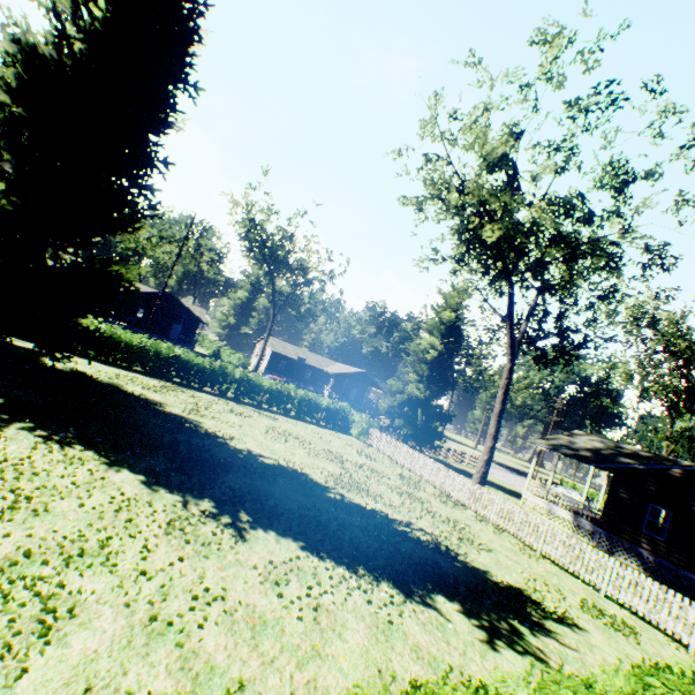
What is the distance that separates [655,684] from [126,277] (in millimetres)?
21235

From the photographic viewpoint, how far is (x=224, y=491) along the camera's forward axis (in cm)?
1018

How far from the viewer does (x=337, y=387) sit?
222 ft

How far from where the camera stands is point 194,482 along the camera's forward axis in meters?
9.90

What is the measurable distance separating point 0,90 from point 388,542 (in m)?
20.2

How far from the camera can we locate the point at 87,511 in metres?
6.92

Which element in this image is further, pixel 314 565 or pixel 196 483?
pixel 196 483

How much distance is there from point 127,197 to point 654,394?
52736 millimetres

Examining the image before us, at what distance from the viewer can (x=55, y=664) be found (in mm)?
4053

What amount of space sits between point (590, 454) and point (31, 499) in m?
28.7

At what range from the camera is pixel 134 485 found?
8.63m

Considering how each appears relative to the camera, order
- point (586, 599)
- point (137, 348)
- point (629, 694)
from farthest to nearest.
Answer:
1. point (137, 348)
2. point (586, 599)
3. point (629, 694)

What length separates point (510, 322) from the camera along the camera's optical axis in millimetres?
21465

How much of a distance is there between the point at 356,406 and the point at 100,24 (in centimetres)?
5587

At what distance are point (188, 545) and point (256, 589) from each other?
1.62 m

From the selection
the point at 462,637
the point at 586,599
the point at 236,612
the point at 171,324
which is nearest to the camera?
the point at 236,612

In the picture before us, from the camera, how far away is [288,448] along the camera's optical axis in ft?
58.3

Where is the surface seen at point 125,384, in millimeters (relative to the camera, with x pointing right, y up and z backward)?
(-11167, -1879, -18429)

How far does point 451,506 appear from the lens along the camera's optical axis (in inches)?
723

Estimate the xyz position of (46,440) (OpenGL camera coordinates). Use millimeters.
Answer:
(-7583, -2367, -9238)

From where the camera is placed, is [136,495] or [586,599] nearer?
[136,495]

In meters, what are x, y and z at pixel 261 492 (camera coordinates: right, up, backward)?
(-2.60, -4.39, -11.08)

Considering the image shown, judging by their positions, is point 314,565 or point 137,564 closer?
point 137,564
